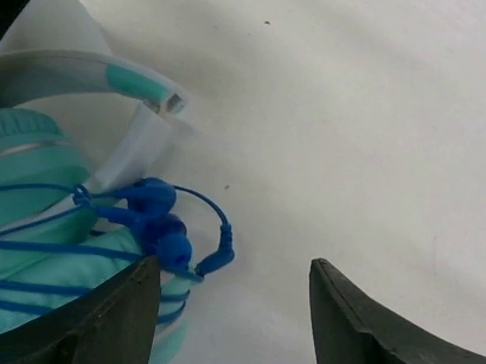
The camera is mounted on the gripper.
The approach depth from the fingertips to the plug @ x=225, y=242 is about 51 mm.
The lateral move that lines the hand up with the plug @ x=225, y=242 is 7 mm left.
